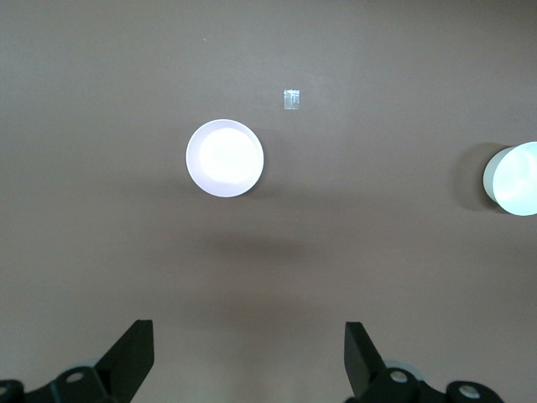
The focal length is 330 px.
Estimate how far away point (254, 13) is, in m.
0.488
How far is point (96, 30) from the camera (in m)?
0.493
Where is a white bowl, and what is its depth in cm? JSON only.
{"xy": [513, 179], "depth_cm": 52.6}
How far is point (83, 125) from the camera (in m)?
0.527
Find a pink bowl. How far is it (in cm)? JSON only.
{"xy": [225, 157], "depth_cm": 53.4}
